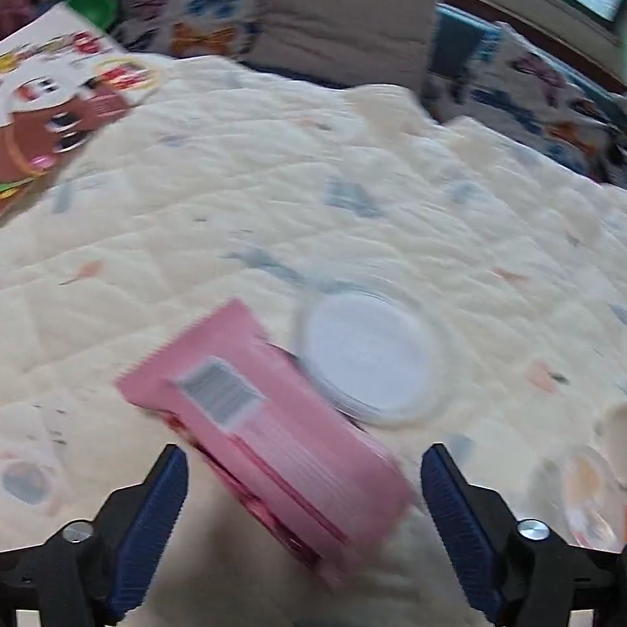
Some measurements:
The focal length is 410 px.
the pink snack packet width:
5 centimeters
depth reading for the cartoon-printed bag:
25 centimeters
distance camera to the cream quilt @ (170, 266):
23 centimeters
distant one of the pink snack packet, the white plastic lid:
The white plastic lid
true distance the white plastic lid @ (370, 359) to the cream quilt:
13 centimeters
